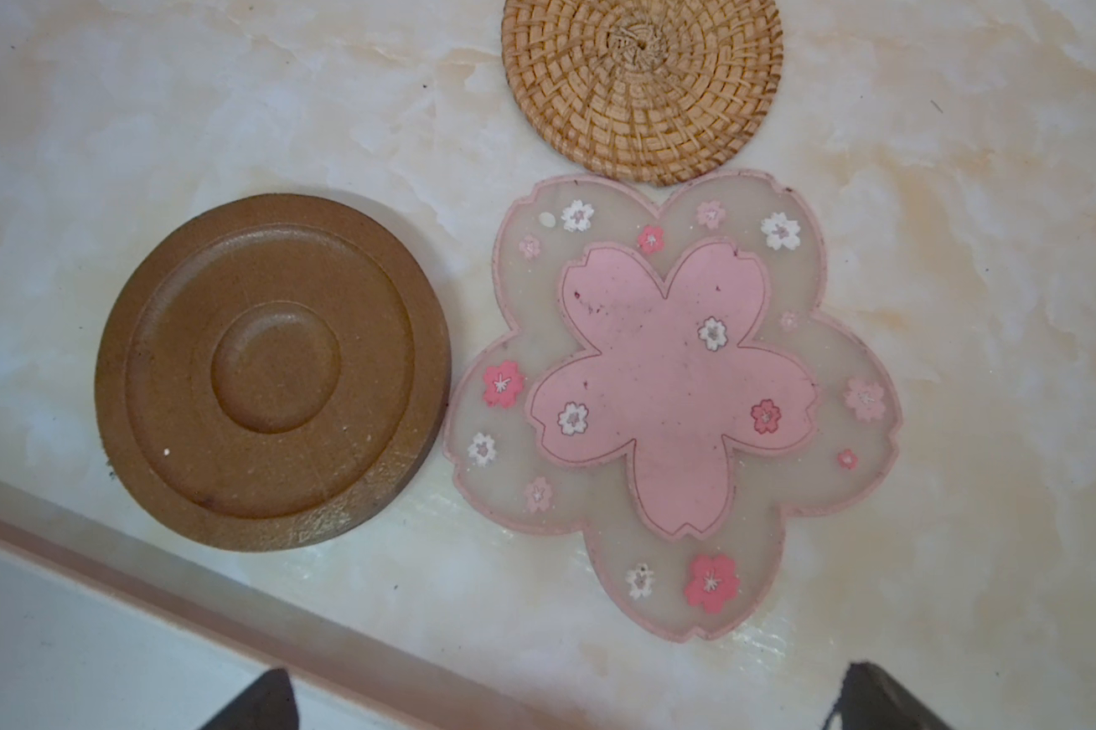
Would you mind estimating how wide the flower coaster at pixel [674, 412] is? [millimeters] Roughly is fine. Tell me briefly. Around 147 mm across.
Planning a pinch grasp: is the brown round disc at pixel [272, 356] narrower than the 50 mm finger gap? Write 1 for yes and 0 for no. 0
depth of the brown round disc at pixel [272, 356]
[millimeters] Roughly is fine. Answer in a sentence. It's about 187 mm away.
Distance of the tan rattan coaster at pixel [641, 35] from the lens? [millimeters] Roughly is fine. Tell me briefly. Roughly 218 mm from the viewpoint.
Between the brown round disc at pixel [272, 356] and the flower coaster at pixel [674, 412], what's the distance? [millimeters] Roughly is fine. Tell me briefly. Roughly 137 mm in a straight line.
